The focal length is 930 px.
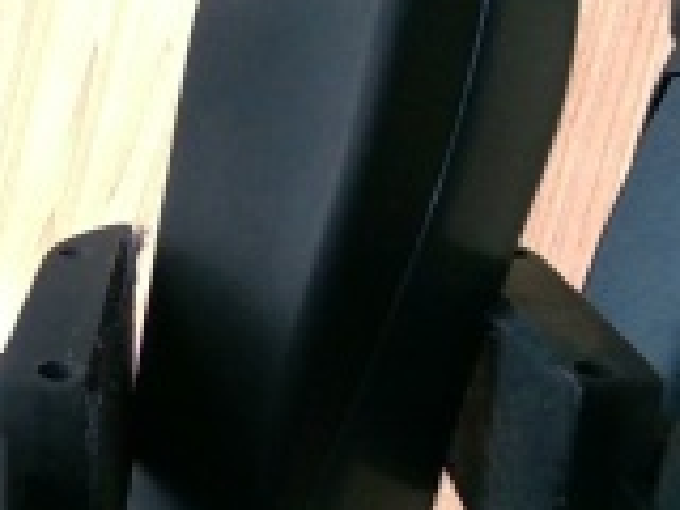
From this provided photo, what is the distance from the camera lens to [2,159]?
1.405 feet

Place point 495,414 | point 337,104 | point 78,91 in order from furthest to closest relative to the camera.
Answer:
point 78,91, point 495,414, point 337,104

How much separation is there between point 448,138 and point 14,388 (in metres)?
0.037

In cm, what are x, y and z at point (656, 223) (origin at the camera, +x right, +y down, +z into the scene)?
(4.8, -0.5, 15.2)

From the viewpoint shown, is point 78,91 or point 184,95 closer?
point 184,95

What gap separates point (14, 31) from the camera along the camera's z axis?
445 millimetres

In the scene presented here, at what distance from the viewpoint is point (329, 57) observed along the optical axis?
2.60 inches

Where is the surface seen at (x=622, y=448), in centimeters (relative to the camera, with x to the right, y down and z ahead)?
(2.1, 1.5, 7.6)

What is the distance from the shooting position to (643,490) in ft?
0.248

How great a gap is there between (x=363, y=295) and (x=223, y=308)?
0.013 metres

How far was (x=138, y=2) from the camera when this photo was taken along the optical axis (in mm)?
341

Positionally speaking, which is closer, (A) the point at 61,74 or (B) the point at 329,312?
(B) the point at 329,312

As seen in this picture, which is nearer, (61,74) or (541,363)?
(541,363)

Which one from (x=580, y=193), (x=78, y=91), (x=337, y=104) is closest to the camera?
(x=337, y=104)

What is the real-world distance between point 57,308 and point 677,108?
0.358 feet

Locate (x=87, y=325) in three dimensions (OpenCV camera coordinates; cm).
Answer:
(-2.2, 0.6, 7.8)

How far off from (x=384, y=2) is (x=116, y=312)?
4.0 cm

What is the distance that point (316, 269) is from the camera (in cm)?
6.6

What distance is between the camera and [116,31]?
0.353 meters

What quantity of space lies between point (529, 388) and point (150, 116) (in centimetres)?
26.0

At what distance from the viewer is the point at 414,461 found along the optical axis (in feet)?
0.251

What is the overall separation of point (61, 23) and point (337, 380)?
0.371 metres

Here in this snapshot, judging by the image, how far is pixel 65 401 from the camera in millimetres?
69
